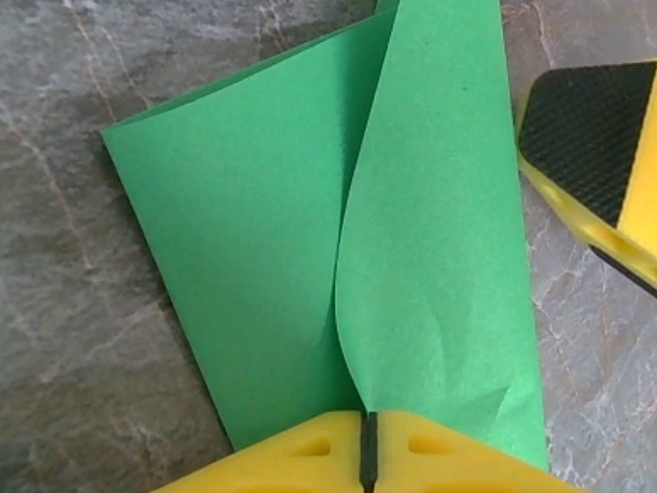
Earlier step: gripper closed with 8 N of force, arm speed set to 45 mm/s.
Prompt: Camera distance of the spot at pixel (239, 102)?
Response: The depth is 8.1cm.

Prompt: Say which is more distant from the camera: the spot at pixel (612, 29) or the point @ (283, 232).
Response: It would be the spot at pixel (612, 29).

Prompt: Determine whether the spot at pixel (524, 293) or the spot at pixel (141, 21) is closer to the camera.
Response: The spot at pixel (141, 21) sits closer.

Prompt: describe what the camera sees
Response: Folded green paper lies on a grey, veined stone-look surface, with yellow gripper fingers at the bottom and a yellow and black object at the right.

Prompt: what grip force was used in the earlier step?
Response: The gripper closed with 8 N of force.

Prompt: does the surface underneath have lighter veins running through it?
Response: Yes, there are lighter veins across the grey surface.

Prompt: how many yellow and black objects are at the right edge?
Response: Just one.

